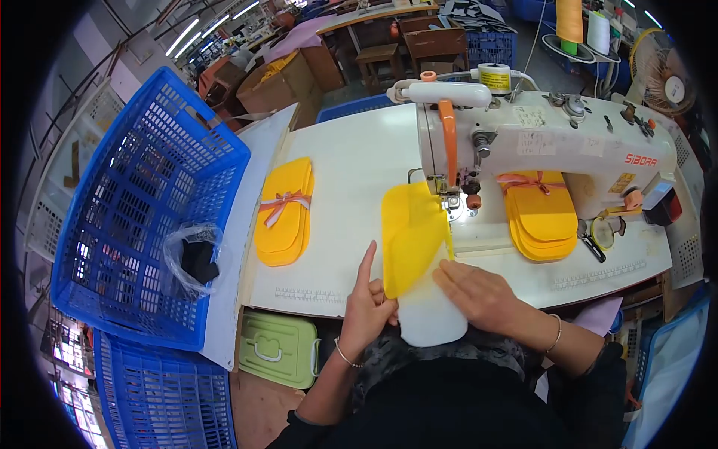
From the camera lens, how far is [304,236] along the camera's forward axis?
1.526 ft

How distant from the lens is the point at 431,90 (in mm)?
190

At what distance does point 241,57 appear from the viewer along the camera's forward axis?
2009 millimetres

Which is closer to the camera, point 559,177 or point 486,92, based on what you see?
point 486,92

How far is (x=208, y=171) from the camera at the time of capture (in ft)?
2.435

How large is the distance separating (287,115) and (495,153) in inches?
28.74

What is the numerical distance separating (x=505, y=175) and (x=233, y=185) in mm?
739

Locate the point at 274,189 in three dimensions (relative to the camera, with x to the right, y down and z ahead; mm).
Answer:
(-222, -85, 511)

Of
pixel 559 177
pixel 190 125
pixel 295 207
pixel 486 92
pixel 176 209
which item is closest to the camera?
pixel 486 92

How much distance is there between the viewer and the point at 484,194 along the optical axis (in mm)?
379

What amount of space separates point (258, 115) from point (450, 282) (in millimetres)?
869

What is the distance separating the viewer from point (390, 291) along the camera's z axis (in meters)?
0.326

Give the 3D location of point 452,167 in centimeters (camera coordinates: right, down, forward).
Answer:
(8.3, -5.7, 21.1)

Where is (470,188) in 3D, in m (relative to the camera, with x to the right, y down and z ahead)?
(0.128, -0.047, 0.267)

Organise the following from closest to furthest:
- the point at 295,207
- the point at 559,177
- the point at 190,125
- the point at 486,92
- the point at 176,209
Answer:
the point at 486,92, the point at 559,177, the point at 295,207, the point at 190,125, the point at 176,209

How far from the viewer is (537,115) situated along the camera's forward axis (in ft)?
0.567

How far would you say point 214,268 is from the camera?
520 mm

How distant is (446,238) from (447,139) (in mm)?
213

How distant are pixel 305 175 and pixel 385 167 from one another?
0.634 feet

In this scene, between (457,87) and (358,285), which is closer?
(457,87)

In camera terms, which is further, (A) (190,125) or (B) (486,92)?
(A) (190,125)

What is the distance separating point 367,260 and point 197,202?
78.0 centimetres

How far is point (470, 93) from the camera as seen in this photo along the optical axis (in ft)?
0.535
